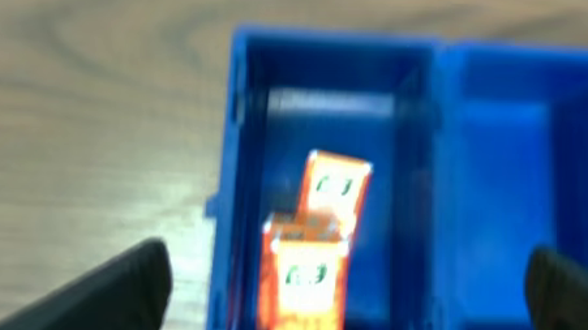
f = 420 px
* **forward gap from the fingertips along the gripper's axis to the orange packet @ 338,174:** 12.1 centimeters
